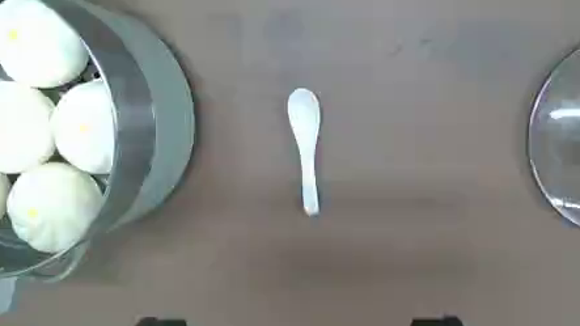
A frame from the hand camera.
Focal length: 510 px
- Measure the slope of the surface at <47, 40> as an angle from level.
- 19 degrees
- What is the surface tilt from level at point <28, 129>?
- 18 degrees
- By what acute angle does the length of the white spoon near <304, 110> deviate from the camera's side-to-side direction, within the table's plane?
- 89 degrees
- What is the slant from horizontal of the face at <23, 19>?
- 13 degrees
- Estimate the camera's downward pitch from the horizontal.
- 80 degrees
